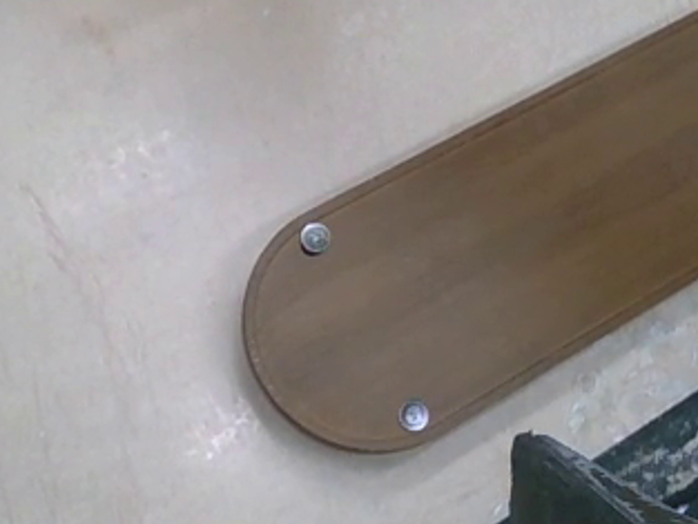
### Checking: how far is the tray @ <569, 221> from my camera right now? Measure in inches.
15.8

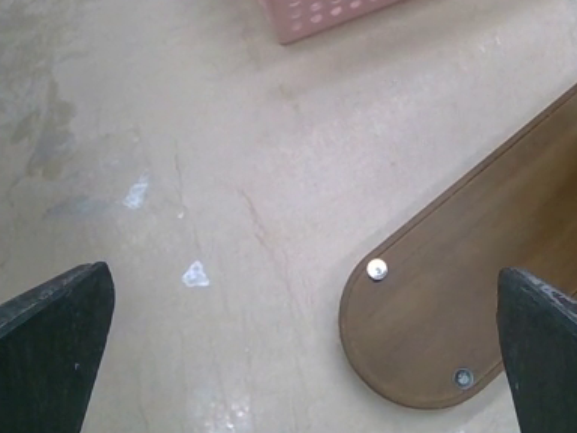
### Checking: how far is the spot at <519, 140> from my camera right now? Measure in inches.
15.9

